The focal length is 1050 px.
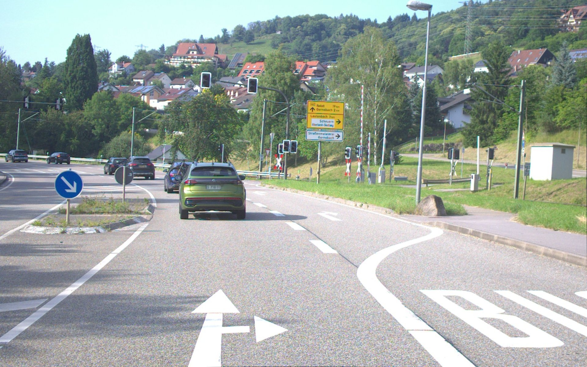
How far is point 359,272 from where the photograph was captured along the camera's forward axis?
1520cm

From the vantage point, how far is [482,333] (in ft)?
32.2

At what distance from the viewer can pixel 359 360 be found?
840cm

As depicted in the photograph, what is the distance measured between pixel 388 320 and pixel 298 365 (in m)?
2.58

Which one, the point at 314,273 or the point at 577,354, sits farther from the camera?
the point at 314,273

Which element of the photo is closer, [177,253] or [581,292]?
[581,292]

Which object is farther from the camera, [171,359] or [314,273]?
[314,273]

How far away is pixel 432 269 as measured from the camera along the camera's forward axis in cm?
1572

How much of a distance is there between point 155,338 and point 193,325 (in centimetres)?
77

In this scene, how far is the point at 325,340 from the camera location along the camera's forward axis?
30.6ft

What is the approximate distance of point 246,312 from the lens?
11.0 meters

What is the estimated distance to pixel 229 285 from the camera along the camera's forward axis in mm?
13429

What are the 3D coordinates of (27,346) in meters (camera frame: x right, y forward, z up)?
(-2.22, 8.83, -1.40)

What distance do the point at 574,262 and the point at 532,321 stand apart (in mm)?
6205

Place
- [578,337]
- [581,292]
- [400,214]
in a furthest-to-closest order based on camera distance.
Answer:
1. [400,214]
2. [581,292]
3. [578,337]

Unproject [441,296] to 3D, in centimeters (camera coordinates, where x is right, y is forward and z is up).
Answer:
(180, 1252, -138)

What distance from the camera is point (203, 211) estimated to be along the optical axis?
26.1 m

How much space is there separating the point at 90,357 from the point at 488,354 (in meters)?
3.27

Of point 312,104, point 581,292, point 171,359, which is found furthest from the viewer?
point 312,104

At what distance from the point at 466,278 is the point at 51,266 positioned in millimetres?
6113

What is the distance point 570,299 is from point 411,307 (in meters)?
2.24

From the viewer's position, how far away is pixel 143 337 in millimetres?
9410

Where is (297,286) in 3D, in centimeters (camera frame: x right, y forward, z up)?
(7, 1336, -135)
